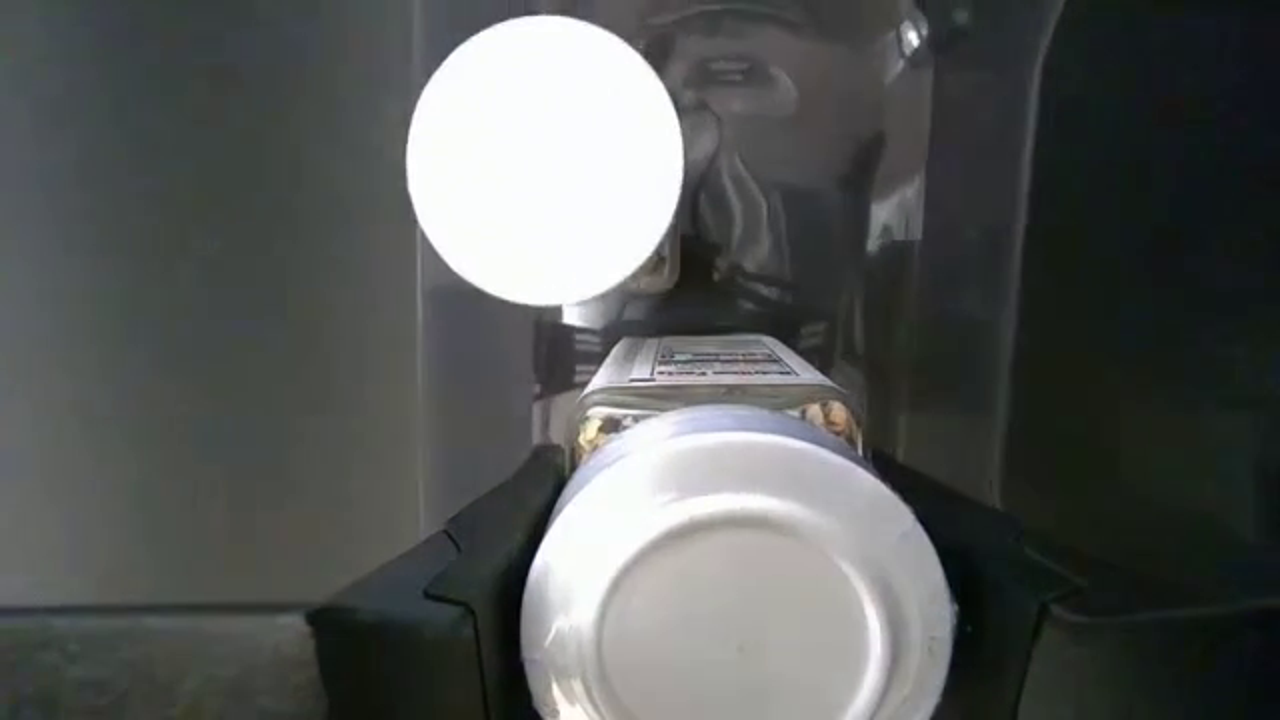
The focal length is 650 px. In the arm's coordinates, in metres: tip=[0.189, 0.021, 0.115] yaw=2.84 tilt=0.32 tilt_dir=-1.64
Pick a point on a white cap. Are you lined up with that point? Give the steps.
White cap: at (731, 591)
Spot straight below the gripper: (705, 481)
Gap right in the picture ≈ 0.003 m
Gap up in the picture ≈ -0.002 m
Picture right, in the arm's axes = (cos(yaw), sin(yaw)) = (cos(2.84), sin(2.84)) = (-0.955, 0.297)
Picture up, in the arm's axes = (-sin(yaw), cos(yaw)) = (-0.297, -0.955)
Move = gap right × picture right + gap up × picture up = 0.003 × (-0.955, 0.297) + (-0.002) × (-0.297, -0.955) = (-0.002, 0.003) m
Target = tip + move = (0.189, 0.021) + (-0.002, 0.003) = (0.187, 0.024) m
Length of the move = √((-0.002)² + 0.003²) = 0.004 m
Lined up (within 0.02 m)? 0.004 < 0.02, so yes
